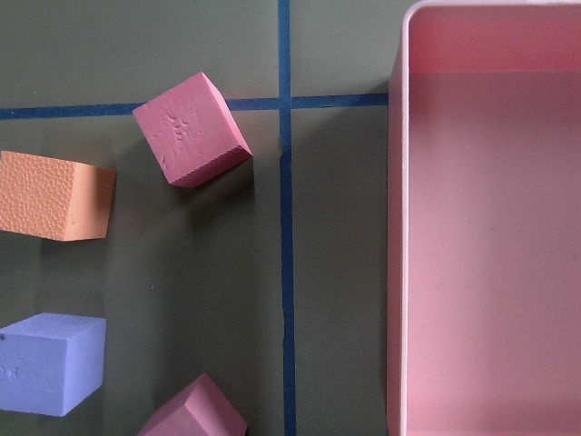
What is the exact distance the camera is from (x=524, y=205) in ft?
1.131

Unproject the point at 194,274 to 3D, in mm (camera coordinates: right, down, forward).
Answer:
(-85, 51, 366)

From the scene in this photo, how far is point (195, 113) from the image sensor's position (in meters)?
0.306

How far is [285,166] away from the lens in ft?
1.180

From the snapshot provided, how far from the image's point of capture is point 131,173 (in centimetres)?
36.9

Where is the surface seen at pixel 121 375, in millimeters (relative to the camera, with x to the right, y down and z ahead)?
(-151, 141, 372)

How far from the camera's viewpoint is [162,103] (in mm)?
308

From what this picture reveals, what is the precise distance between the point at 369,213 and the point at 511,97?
149mm

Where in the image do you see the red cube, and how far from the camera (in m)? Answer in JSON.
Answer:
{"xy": [191, 129], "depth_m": 0.307}

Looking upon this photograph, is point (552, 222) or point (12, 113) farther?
point (12, 113)

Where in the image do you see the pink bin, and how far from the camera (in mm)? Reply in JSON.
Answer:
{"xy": [490, 228], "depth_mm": 347}

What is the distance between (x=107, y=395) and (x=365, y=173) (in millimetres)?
300

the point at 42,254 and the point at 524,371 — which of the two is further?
the point at 42,254

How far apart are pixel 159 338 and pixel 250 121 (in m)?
0.206

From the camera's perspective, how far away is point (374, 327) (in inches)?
14.04

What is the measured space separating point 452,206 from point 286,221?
139 mm

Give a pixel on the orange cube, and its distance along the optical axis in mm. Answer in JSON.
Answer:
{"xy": [54, 195], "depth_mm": 311}

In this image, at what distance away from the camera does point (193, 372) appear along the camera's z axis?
1.205 ft

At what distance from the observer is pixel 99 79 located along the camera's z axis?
0.370m

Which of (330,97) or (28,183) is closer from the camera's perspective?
(28,183)
